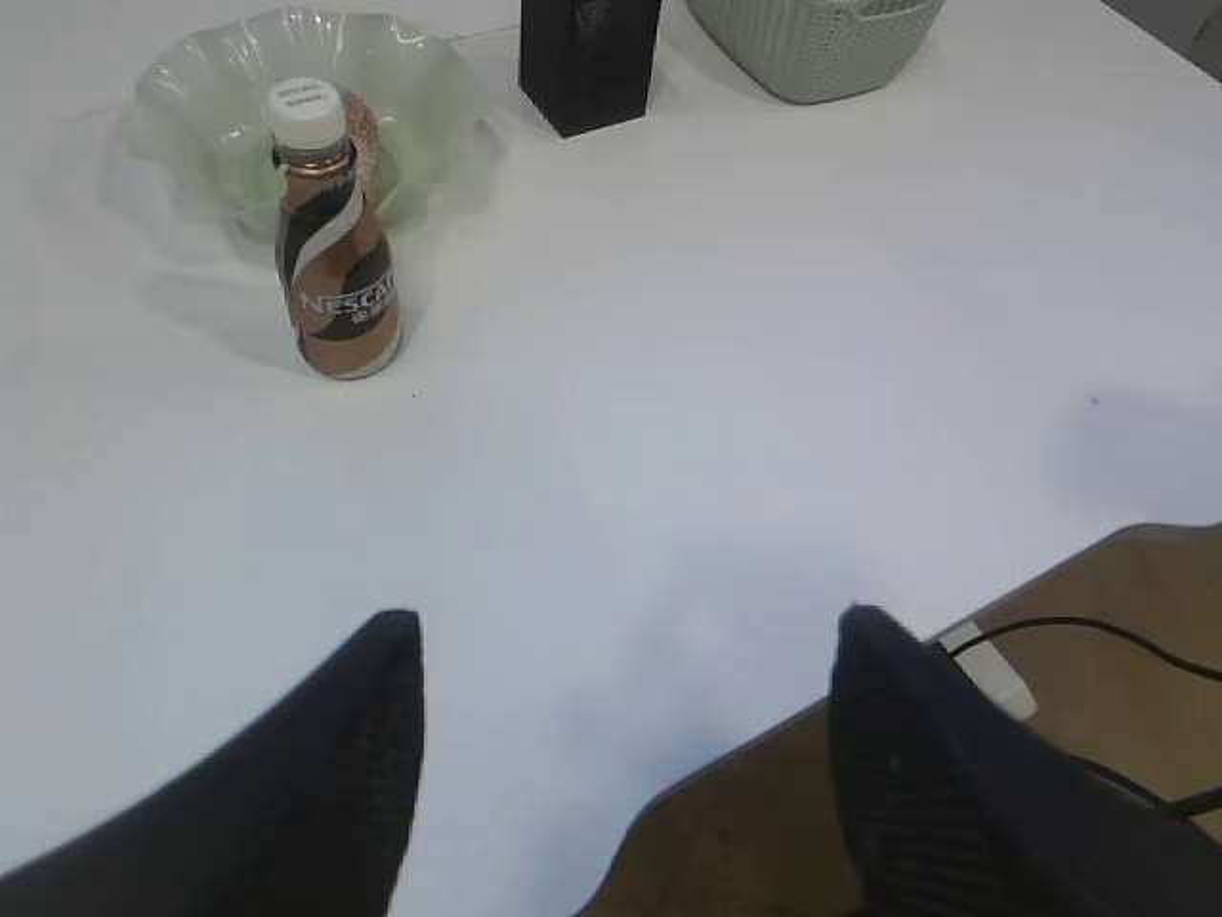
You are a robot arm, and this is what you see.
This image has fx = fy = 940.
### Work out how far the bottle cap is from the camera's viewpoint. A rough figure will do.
16 inches

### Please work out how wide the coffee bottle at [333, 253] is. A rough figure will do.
2 inches

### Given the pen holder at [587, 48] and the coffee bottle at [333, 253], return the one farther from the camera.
the pen holder

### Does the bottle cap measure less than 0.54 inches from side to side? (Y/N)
N

